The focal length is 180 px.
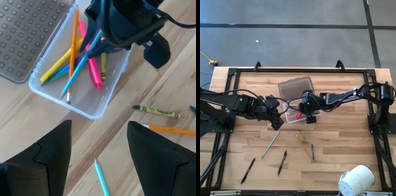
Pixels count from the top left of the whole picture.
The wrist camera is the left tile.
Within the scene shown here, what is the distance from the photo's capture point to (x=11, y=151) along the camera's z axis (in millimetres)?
279

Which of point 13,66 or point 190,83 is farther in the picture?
point 190,83

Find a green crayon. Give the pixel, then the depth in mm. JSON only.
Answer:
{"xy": [157, 111], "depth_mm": 329}

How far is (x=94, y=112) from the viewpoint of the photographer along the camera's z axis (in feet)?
1.031

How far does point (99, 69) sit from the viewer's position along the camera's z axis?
32.8 cm

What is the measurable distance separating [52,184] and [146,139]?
4.5 centimetres

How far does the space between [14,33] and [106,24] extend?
218mm

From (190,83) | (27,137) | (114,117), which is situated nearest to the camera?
(27,137)

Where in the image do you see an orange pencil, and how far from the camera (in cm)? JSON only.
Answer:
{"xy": [190, 131], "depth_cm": 33.0}

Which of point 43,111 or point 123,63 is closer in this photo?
point 43,111

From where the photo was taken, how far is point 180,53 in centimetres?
37.2

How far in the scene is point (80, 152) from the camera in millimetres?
295

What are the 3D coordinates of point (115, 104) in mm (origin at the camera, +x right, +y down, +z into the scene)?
(32, 12, 325)

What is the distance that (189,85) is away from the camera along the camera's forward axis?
0.356m

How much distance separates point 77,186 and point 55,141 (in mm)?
241

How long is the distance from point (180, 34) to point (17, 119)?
368 millimetres

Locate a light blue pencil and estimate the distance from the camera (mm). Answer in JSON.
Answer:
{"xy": [101, 177], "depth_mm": 288}

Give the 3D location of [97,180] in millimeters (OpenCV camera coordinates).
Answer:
(-2, 135, 288)

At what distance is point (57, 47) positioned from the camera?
0.325 meters

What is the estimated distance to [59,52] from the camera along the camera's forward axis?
0.325 metres
